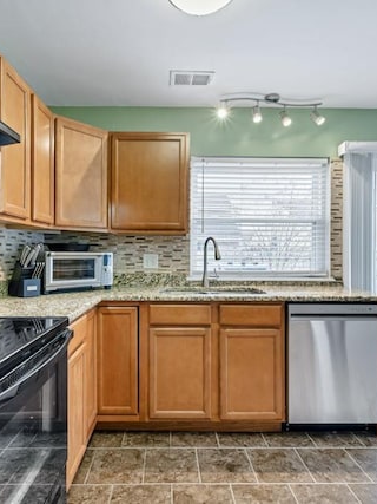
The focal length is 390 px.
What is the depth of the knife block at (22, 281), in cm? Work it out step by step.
Edge pixels: (19, 261), (19, 297)
Physical size ≈ 22.9 cm
Size in the image = 297 - 261 = 36 px
Depth = focal length × physical size / size in the image = 390 × 22.9 / 36 = 248.1 cm
